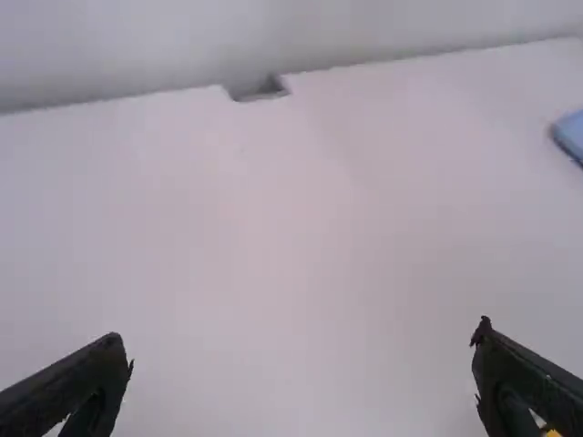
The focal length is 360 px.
* **point (350, 381)–point (101, 17) distance (cm):** 32.8
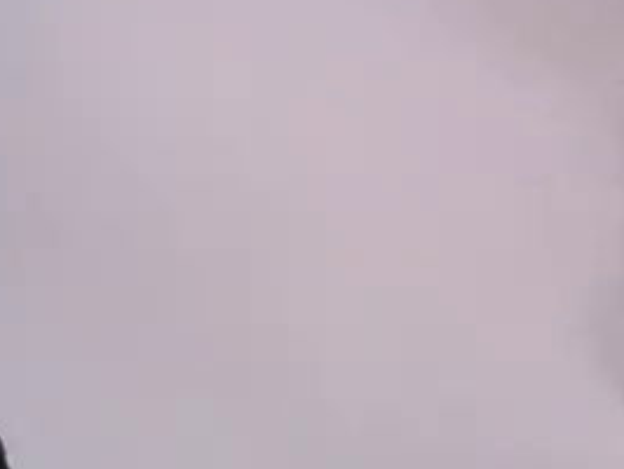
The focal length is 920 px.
* **point (36, 104)–point (341, 235) distance (cm):** 14.3
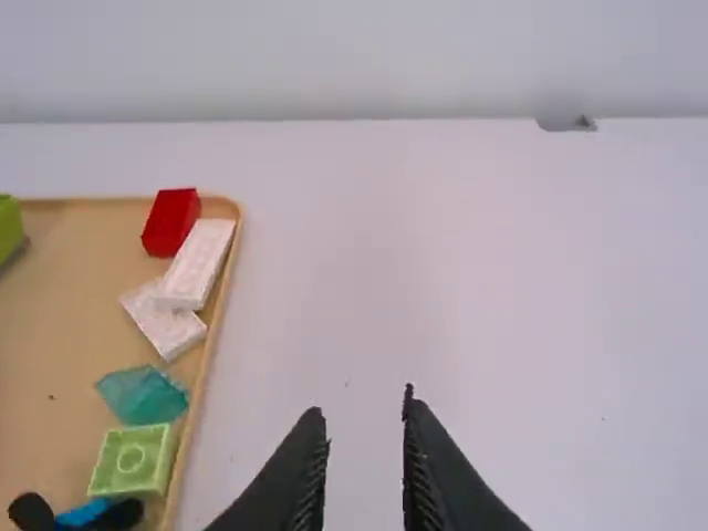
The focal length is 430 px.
* **point (179, 477)–point (94, 269) distance (cm):** 19.3
